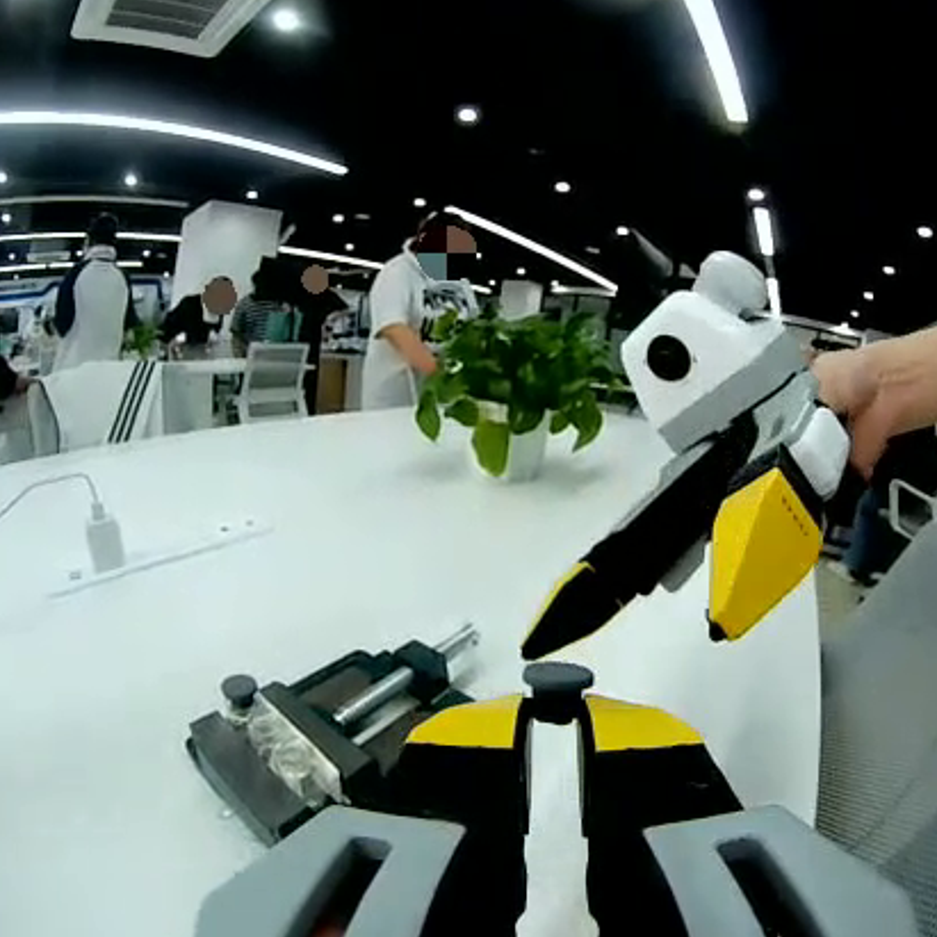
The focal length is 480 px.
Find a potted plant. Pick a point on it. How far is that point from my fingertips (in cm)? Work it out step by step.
Where the fingertips would meet: at (556, 717), depth ≈ 11.6 cm
Potted plant: at (518, 381), depth ≈ 73.0 cm
Ahead = object depth - fingertip depth = 73.0 - 11.6 = 61.4 cm
Right of the fingertips ≈ -4.1 cm
Down from the fingertips ≈ -22.8 cm
Distance = √(ahead² + right² + down²) = √(61.4² + (-4.1)² + (-22.8)²) = 65.6 cm
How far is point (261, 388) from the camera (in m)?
2.517
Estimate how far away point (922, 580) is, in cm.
30.2
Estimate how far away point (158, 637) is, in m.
0.271
